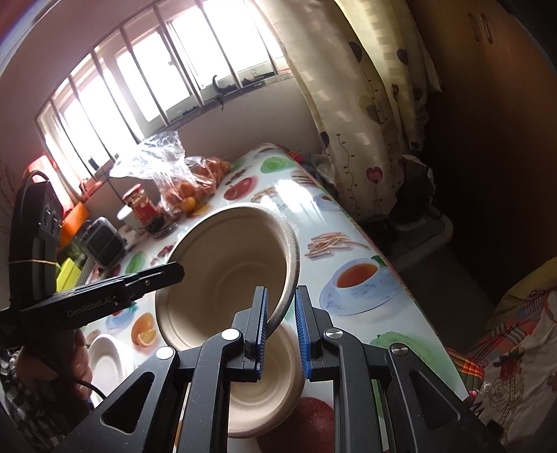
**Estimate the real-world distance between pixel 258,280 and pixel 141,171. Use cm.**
54.0 centimetres

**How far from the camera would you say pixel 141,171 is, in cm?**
50.4 centimetres

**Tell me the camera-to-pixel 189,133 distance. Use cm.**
62.8 centimetres

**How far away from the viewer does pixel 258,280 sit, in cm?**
18.5 centimetres

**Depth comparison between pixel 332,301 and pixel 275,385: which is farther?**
pixel 332,301

